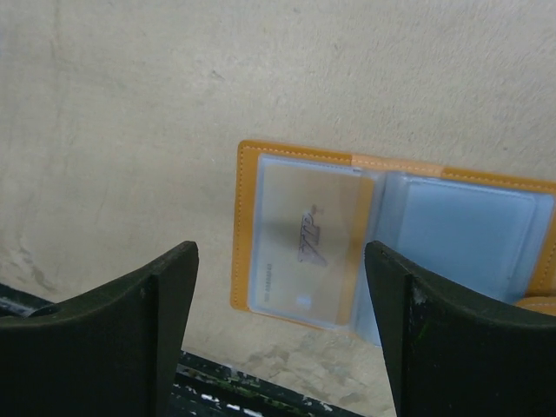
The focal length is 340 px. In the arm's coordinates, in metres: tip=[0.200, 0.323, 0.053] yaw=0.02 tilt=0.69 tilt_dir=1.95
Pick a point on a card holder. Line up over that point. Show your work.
Card holder: at (311, 206)
Where the gripper would land: (302, 224)
Offset right in the image ~ 0.005 m
Offset up in the image ~ 0.011 m
Image right, in the arm's axes = (cos(yaw), sin(yaw)) = (cos(0.02), sin(0.02)) = (1.000, 0.020)
Image up, in the arm's axes = (-sin(yaw), cos(yaw)) = (-0.020, 1.000)
Move = offset right * image right + offset up * image up = 0.005 * (1.000, 0.020) + 0.011 * (-0.020, 1.000) = (0.005, 0.011) m
Target = tip + move = (0.200, 0.323) + (0.005, 0.011) = (0.205, 0.334) m
Length of the move = sqrt(0.005**2 + 0.011**2) = 0.012 m
Already lined up (within 0.02 m)? 0.012 < 0.02, so yes
